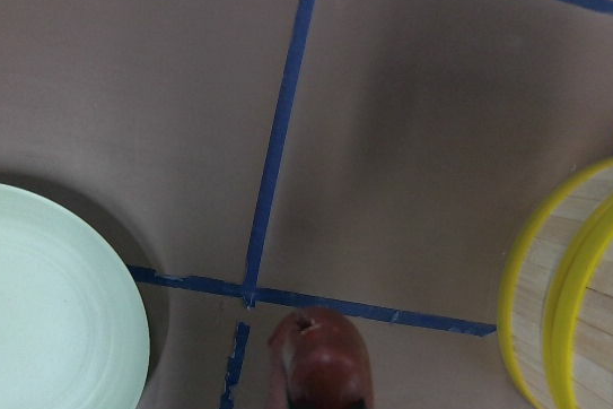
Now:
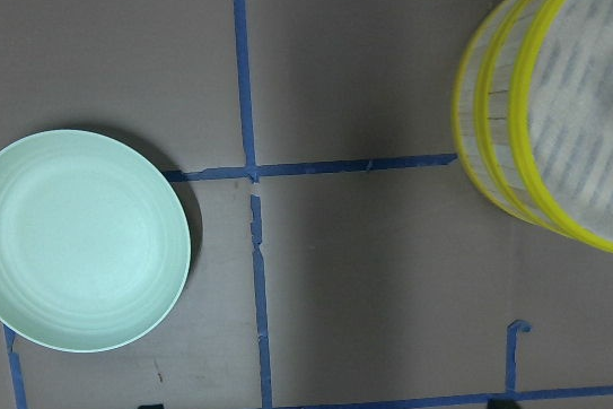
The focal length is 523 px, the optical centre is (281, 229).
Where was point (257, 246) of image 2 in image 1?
[230, 388]
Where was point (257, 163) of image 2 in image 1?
[259, 283]
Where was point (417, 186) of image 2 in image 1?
[442, 355]
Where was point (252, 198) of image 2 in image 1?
[240, 326]
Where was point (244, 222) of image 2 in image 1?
[221, 353]
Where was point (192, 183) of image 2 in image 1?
[166, 290]
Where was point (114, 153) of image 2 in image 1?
[71, 230]
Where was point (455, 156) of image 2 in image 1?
[493, 329]
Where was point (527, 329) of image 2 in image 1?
out of view
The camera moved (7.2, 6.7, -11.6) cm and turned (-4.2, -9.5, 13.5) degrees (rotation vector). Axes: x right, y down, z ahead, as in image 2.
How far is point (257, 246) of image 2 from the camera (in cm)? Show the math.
In image 1: (230, 388)
Lens distortion: small
Without the rotation = (230, 388) rotated by (4.2, 9.5, -13.5) degrees = (350, 345)
Shift in y = 345 − 246 = 99 px
Pixels from centre = 345 − 229 = 116 px
Depth = (focal length × move down − pixels from centre × move ahead) / shift = (523 × 6.7 − 116 × (-11.6)) / 99 = (3504.1 − (-1345.6)) / 99 = 4849.7 / 99 = 49.0 cm
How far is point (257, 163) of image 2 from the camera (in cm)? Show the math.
In image 1: (259, 283)
Lens distortion: small
Without the rotation = (259, 283) rotated by (4.2, 9.5, -13.5) degrees = (354, 238)
Shift in x = 354 − 257 = 97 px
Pixels from centre = 354 − 281 = 73 px
Depth = (focal length × move right − pixels from centre × move ahead) / shift = (523 × 7.2 − 73 × (-11.6)) / 97 = (3765.6 − (-846.8)) / 97 = 4612.4 / 97 = 47.6 cm
